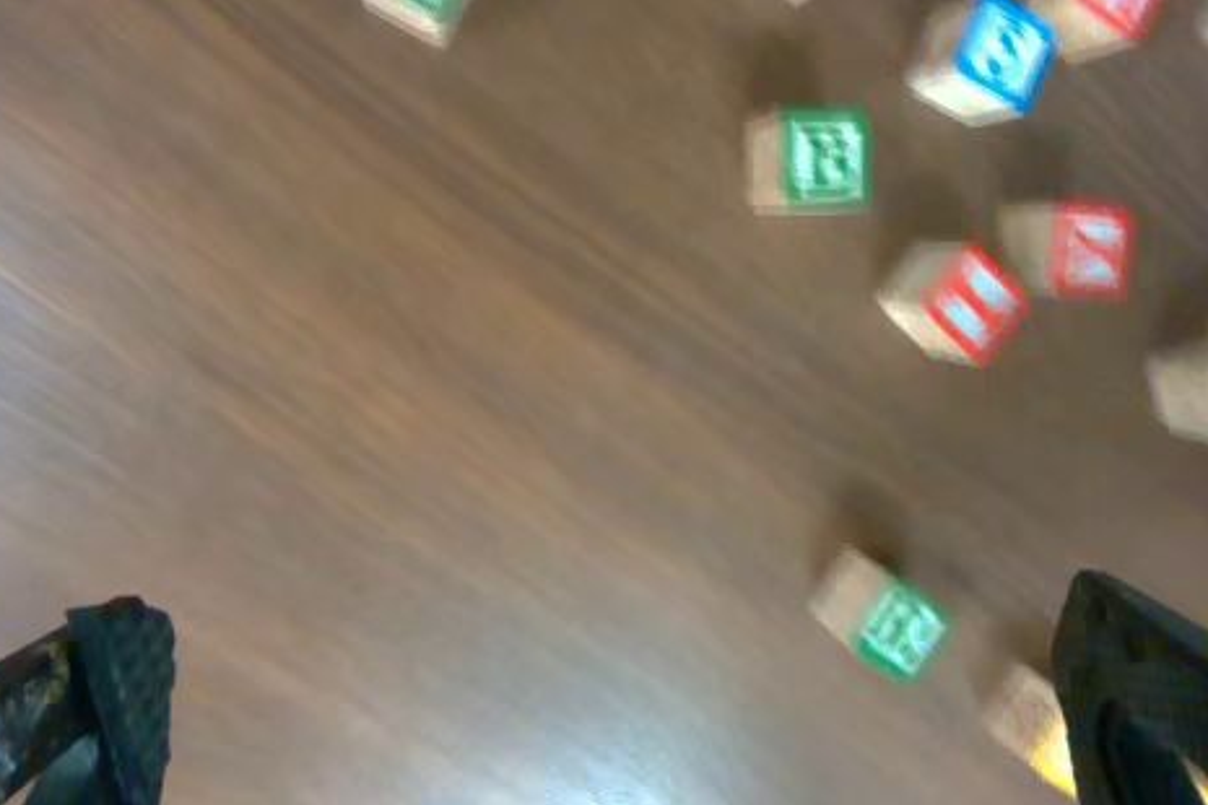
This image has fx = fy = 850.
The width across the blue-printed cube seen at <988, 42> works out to 4.4 cm.
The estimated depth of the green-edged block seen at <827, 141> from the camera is 27.8 cm.
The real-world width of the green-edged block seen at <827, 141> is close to 3.0 cm.
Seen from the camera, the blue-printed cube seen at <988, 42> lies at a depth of 28.5 cm.
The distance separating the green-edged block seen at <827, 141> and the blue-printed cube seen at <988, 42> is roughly 6.7 cm.
